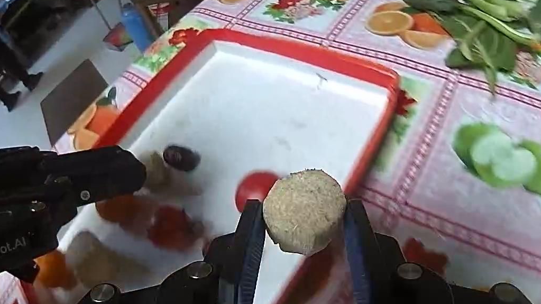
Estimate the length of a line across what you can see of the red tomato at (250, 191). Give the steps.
True size ≈ 2.8 cm
Endpoints: (238, 210), (265, 171)
Apparent size = sqrt((265 - 238)^2 + (210 - 171)^2) = 47 px
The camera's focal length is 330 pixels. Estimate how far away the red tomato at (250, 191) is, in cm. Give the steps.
Depth = focal length * true size / apparent size = 330 * 2.8 / 47 = 19.7 cm
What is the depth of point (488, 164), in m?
0.188
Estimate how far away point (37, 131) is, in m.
1.666
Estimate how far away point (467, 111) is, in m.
0.217
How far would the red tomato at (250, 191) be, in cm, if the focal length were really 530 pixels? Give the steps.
Depth = focal length * true size / apparent size = 530 * 2.8 / 47 = 31.6 cm
